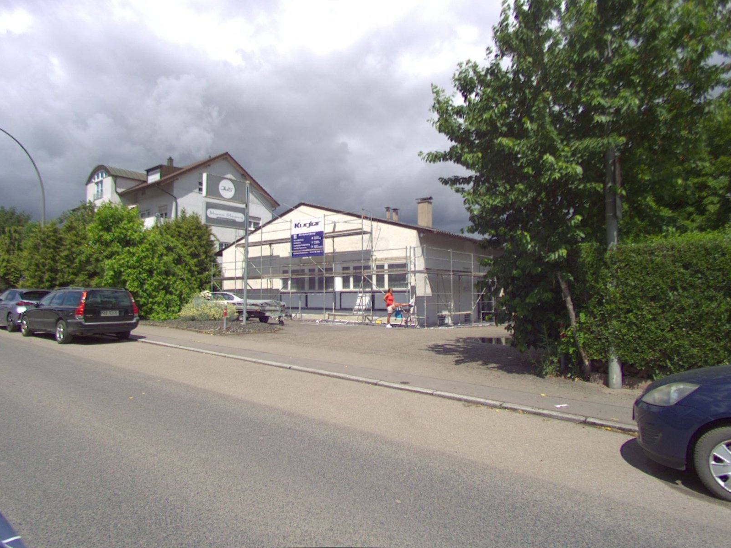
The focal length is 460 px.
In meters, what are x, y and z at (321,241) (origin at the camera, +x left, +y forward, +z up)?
(2.29, 23.72, 1.64)

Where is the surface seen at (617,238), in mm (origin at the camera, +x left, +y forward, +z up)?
(-3740, 7073, 515)

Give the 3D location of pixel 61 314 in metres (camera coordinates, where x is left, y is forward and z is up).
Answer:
(7.96, 11.44, -1.05)

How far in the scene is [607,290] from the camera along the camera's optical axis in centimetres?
709

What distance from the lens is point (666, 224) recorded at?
713 centimetres

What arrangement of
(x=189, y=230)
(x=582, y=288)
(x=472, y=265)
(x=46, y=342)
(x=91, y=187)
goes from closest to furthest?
(x=582, y=288) → (x=46, y=342) → (x=472, y=265) → (x=189, y=230) → (x=91, y=187)

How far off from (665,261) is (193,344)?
10.4 m

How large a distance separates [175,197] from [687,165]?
122 ft

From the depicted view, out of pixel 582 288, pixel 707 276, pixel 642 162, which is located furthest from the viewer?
pixel 642 162

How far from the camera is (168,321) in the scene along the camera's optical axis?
17.3m

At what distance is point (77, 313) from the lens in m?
11.3

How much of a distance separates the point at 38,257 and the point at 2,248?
1112 centimetres

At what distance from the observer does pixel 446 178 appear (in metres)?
8.64

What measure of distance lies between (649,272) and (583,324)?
1.17 metres

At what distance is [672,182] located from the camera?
697 cm

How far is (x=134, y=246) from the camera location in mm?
18084

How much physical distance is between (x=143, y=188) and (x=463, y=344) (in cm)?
3400

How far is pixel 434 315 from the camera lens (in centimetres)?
2267

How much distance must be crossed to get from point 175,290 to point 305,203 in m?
9.88

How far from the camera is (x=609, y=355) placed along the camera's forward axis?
716cm

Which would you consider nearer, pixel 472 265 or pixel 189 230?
pixel 472 265

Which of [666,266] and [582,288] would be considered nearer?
[666,266]
